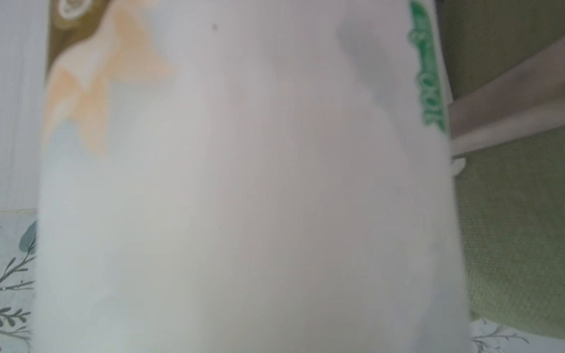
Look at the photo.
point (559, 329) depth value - 15.0 centimeters
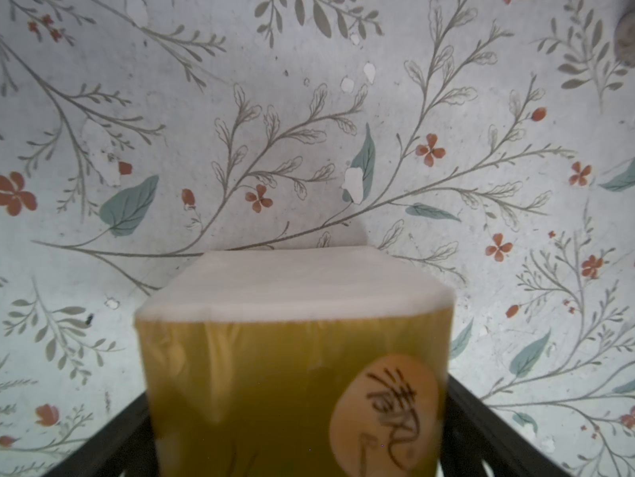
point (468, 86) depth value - 12.8 centimeters
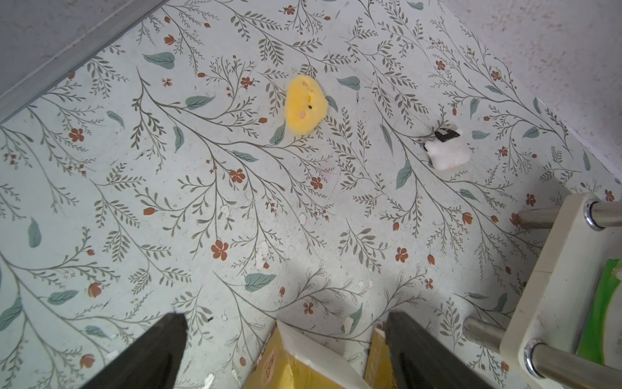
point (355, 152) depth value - 28.1 centimeters
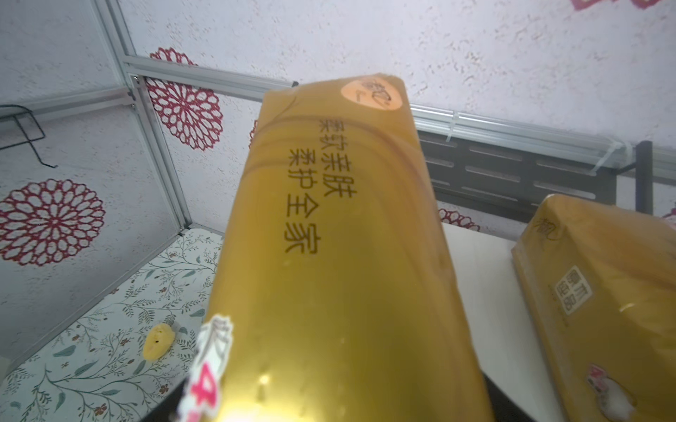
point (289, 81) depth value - 44.3 centimeters
